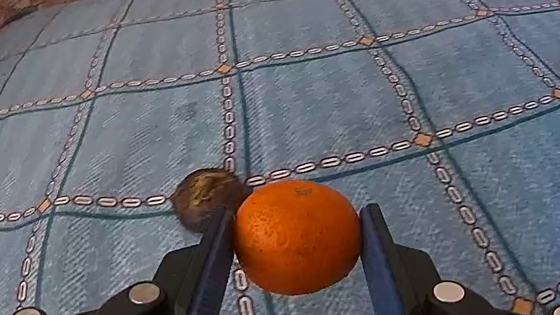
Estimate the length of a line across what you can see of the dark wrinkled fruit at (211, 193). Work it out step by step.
Physical size ≈ 4.0 cm
Opposite edges: (176, 214), (237, 178)
Size in pixels = √((237 - 176)² + (214 - 178)²) = 71 px
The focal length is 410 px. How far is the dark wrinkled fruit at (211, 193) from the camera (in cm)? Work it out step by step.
Distance = focal length · physical size / size in pixels = 410 · 4.0 / 71 = 23.1 cm
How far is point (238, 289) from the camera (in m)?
0.19
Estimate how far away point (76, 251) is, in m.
0.20
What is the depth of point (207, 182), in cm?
21.3
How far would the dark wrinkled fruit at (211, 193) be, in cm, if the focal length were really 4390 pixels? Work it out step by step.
Distance = focal length · physical size / size in pixels = 4390 · 4.0 / 71 = 247.3 cm
